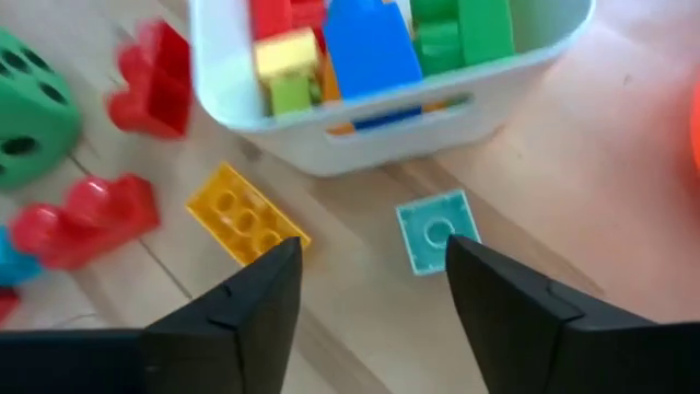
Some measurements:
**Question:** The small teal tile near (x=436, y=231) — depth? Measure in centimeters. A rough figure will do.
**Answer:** approximately 16 centimetres

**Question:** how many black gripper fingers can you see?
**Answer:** two of them

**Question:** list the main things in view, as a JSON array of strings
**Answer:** ["white bin of colored blocks", "green die", "red toy bricks", "yellow-orange toy brick", "teal block", "black gripper fingers"]

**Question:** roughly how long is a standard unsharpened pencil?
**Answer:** A standard unsharpened pencil is about 19 cm long.

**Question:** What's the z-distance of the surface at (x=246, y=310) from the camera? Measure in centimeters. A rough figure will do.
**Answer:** approximately 6 centimetres

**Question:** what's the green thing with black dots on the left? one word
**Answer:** die

